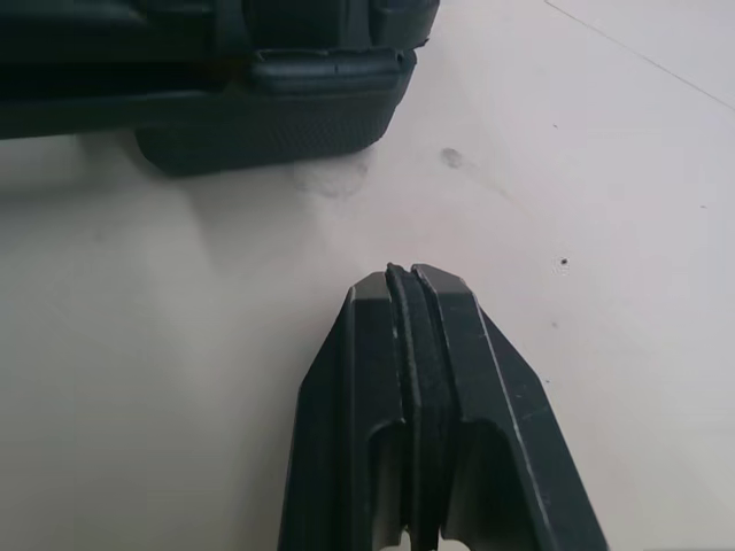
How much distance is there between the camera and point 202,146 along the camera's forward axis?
0.107m

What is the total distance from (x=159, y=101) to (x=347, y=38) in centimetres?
3.8

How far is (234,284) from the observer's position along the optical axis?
10.9 cm

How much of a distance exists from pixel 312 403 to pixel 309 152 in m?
0.085

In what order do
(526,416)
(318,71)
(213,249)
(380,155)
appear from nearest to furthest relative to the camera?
(526,416)
(318,71)
(213,249)
(380,155)

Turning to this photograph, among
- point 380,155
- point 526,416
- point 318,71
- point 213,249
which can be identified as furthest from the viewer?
point 380,155

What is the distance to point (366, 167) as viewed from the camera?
0.145m

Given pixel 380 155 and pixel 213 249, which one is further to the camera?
pixel 380 155

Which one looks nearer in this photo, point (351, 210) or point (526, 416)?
point (526, 416)

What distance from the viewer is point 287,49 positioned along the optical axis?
0.085 metres

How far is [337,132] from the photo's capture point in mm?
121

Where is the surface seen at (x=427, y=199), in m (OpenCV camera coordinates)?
(0.020, -0.024, 0.145)

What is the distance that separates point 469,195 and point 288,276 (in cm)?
7.1

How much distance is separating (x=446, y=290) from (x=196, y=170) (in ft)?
0.256

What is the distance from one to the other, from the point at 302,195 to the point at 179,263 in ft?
0.132

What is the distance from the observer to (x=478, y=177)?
0.159m

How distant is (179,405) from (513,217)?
11.6 cm

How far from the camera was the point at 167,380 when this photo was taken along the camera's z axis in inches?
3.69

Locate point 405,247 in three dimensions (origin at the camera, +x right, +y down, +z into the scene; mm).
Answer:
(11, -8, 131)

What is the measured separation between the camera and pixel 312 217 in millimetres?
127

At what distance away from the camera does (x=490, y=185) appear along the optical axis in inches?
6.22

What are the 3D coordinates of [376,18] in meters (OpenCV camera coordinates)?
(0.002, -0.051, 0.089)

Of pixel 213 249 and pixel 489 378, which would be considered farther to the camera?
pixel 213 249
